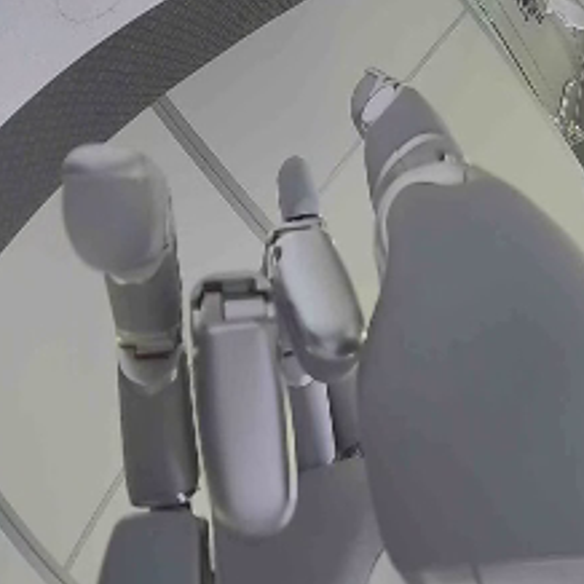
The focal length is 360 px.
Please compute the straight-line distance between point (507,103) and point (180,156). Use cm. Around 111.8 centimetres
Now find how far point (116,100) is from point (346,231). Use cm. Around 74.7 centimetres
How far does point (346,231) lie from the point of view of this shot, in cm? Around 99.7 centimetres
